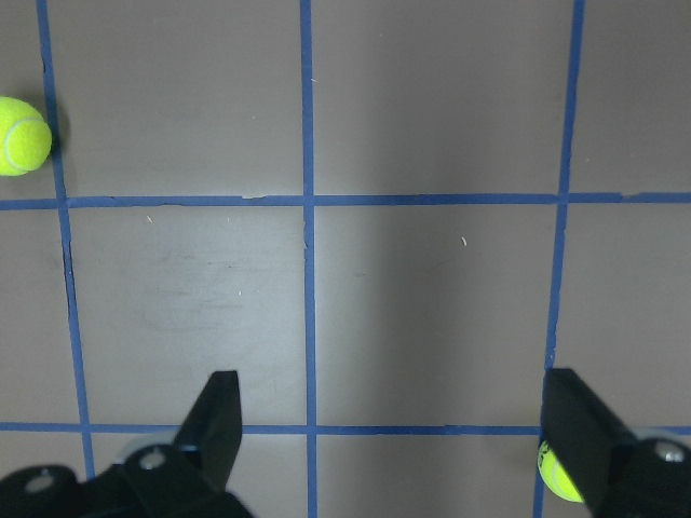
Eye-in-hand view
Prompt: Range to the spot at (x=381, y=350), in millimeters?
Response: 503

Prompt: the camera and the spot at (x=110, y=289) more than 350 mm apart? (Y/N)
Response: Y

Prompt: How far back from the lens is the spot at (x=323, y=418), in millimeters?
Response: 516

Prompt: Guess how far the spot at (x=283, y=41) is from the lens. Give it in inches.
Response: 17.8

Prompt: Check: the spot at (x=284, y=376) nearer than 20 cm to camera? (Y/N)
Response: N

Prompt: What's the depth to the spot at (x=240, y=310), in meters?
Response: 0.498

